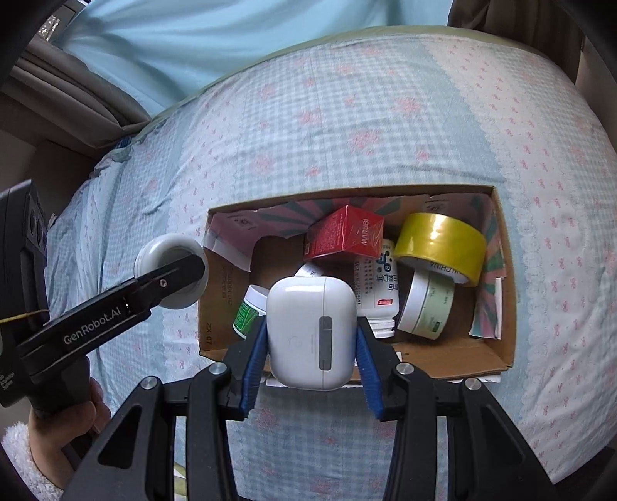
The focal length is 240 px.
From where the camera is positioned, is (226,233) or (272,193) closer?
(226,233)

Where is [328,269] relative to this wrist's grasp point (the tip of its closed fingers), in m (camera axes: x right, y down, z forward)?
(0.021, -0.030, 0.140)

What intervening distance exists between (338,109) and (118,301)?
39.6 centimetres

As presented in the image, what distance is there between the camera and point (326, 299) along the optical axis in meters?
0.099

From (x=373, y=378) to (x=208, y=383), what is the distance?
2.18 inches

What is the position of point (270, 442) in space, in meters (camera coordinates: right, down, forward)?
(-0.057, 0.264, 0.271)

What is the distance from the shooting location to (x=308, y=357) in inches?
3.92

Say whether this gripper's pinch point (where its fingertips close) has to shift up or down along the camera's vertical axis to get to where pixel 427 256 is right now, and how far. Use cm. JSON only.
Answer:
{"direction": "up", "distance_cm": 4.2}

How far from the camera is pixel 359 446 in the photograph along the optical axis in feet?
0.770

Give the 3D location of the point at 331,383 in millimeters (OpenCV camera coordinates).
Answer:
(10, 56, 100)

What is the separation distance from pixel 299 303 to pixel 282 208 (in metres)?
0.157

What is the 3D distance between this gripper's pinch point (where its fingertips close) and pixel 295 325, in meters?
0.032

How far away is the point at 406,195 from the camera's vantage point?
0.195 meters

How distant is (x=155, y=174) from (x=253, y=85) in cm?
33.2

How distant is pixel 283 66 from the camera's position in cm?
39.9

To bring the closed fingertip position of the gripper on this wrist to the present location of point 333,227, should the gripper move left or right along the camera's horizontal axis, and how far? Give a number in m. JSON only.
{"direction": "right", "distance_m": 0.021}

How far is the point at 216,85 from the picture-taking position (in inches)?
18.53

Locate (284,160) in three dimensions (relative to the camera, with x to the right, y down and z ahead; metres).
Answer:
(-0.040, -0.162, 0.348)

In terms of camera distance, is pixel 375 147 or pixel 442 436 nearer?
pixel 442 436

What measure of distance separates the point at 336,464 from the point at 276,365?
0.880ft

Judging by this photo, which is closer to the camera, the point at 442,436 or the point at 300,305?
the point at 300,305

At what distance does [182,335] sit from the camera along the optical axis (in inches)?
14.24

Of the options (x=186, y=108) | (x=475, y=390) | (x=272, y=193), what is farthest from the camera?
(x=186, y=108)

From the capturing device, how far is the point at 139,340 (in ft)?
1.345

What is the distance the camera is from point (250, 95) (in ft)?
1.365

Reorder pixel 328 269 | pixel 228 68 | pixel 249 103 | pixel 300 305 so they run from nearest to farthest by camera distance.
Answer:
pixel 300 305, pixel 328 269, pixel 249 103, pixel 228 68

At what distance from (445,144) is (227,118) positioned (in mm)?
433
